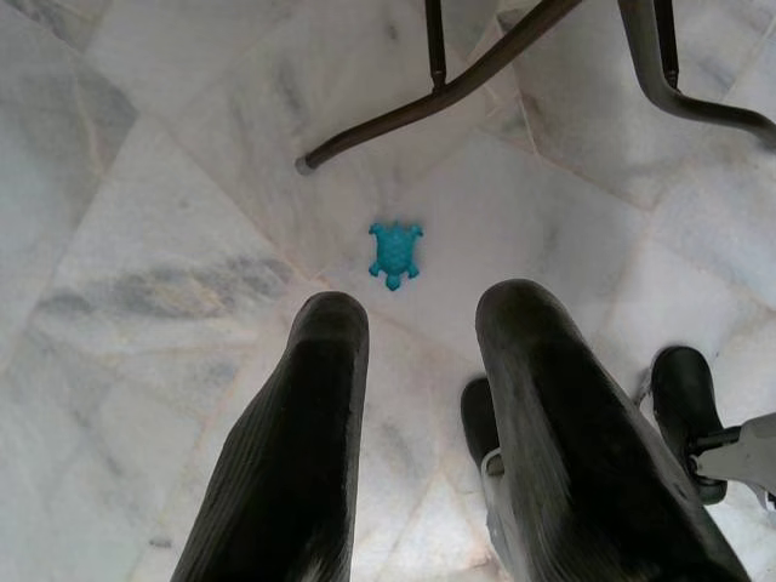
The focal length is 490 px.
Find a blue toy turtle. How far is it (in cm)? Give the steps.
Position in the image: (395, 254)
Edges: (395, 221), (395, 290)
Span in pixels = 290 − 221 = 69 px
Physical span ≈ 9.4 cm
Depth = focal length × physical span / span in pixels = 490 × 9.4 / 69 = 66.8 cm
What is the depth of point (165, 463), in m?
0.69
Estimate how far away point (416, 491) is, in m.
0.66
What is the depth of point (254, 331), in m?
0.69
